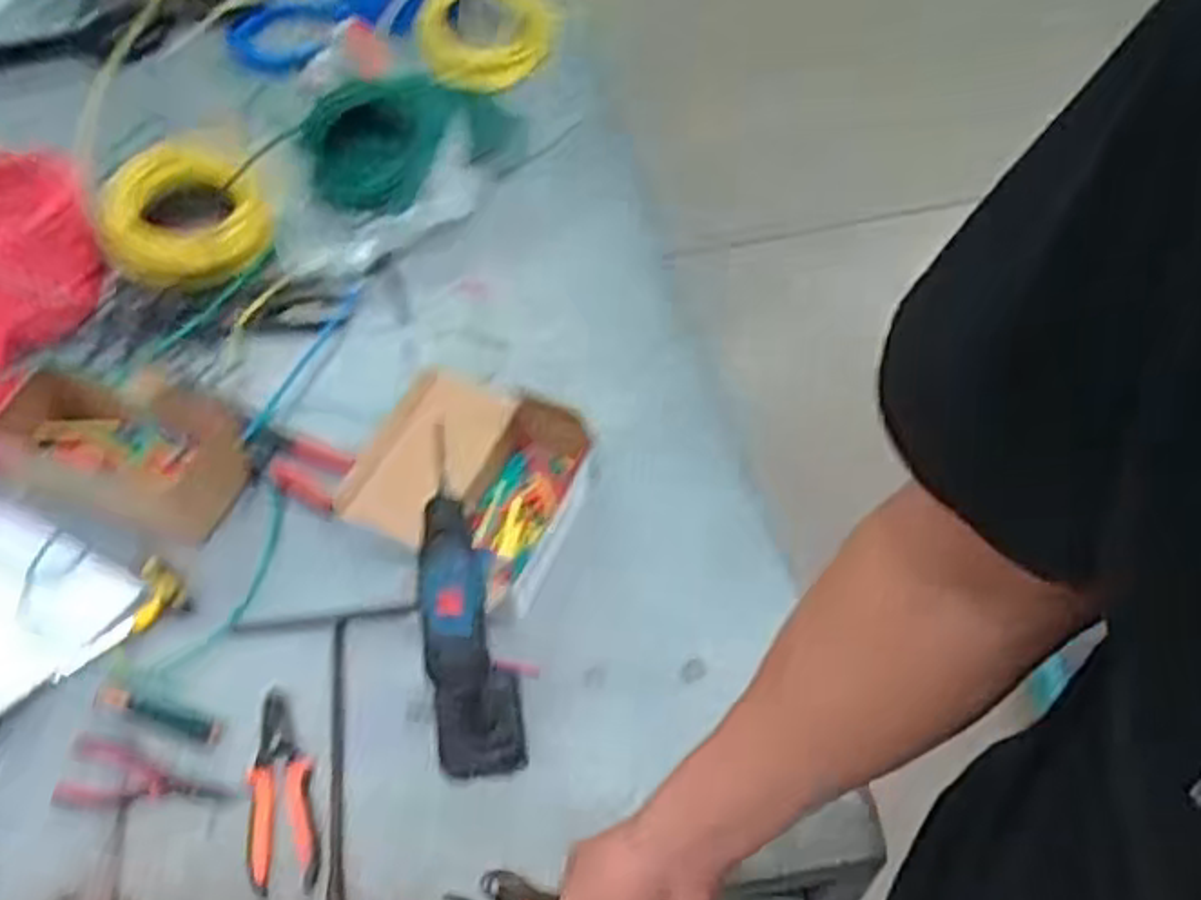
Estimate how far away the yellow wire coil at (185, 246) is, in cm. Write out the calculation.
Edges: (97, 213), (273, 213)
Real size parallel to the image plane ≈ 20.4 cm
Size in pixels = 273 - 97 = 176 px
Focal length ≈ 1110 px
Depth = focal length * real size / size in pixels = 1110 * 20.4 / 176 = 128.7 cm
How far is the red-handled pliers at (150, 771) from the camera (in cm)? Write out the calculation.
Edges: (52, 792), (234, 792)
Real size parallel to the image plane ≈ 15.1 cm
Size in pixels = 234 - 52 = 182 px
Depth = focal length * real size / size in pixels = 1110 * 15.1 / 182 = 92.1 cm
